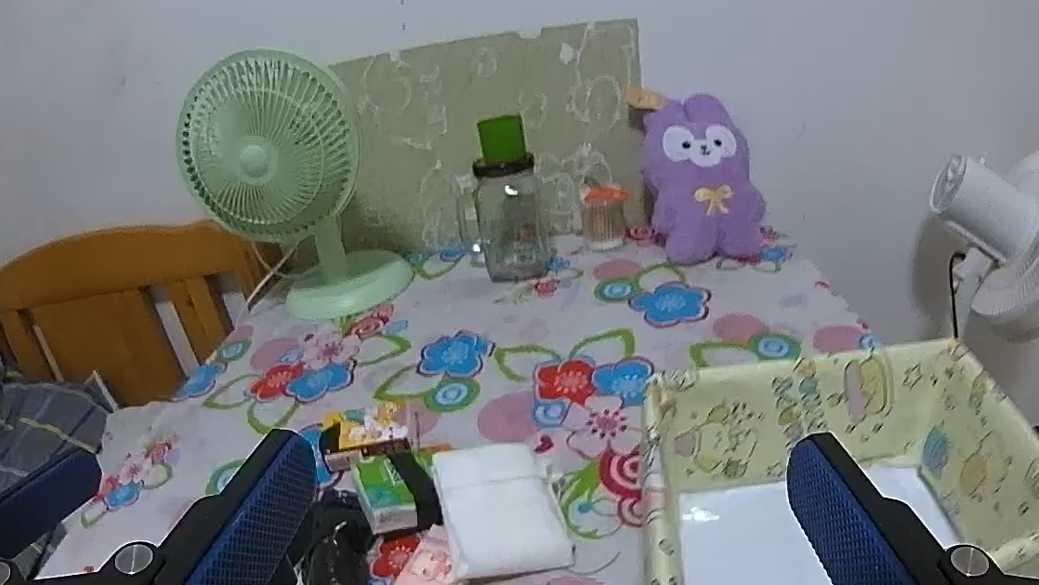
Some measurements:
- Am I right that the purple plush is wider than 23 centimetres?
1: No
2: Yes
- 1
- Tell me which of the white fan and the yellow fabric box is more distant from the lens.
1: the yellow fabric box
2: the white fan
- 2
